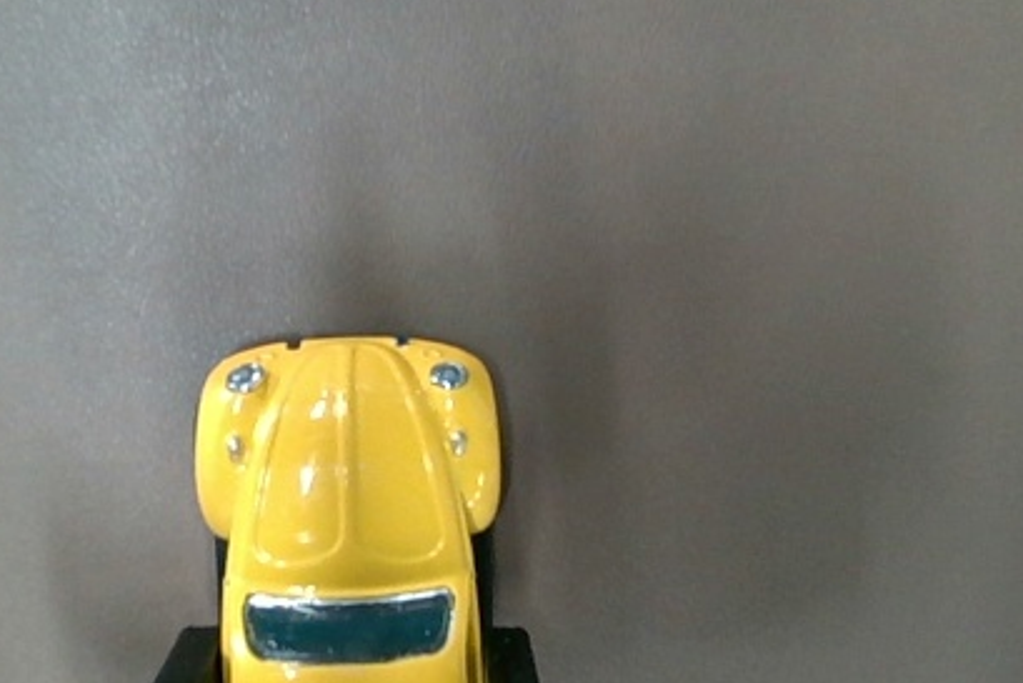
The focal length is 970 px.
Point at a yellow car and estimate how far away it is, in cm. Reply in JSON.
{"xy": [346, 451], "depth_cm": 13.7}
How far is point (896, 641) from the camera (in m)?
0.164
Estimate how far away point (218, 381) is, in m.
0.145
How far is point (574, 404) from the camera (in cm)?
15.9
